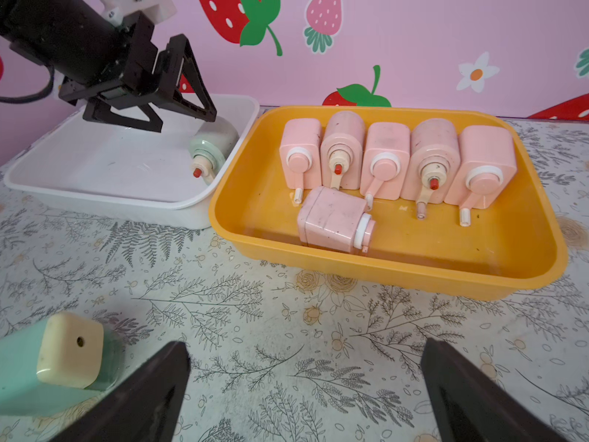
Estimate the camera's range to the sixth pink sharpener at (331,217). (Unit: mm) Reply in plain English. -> The estimated depth of the sixth pink sharpener at (331,217) from the camera is 245 millimetres.
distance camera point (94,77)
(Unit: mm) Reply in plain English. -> In this image, the depth of point (94,77) is roughly 227 millimetres.
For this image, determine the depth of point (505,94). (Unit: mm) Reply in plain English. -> Along the camera's viewing axis, point (505,94) is 431 millimetres out.
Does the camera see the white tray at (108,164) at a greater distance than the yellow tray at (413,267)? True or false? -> True.
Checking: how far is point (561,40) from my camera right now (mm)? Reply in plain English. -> Along the camera's viewing axis, point (561,40) is 362 millimetres out.
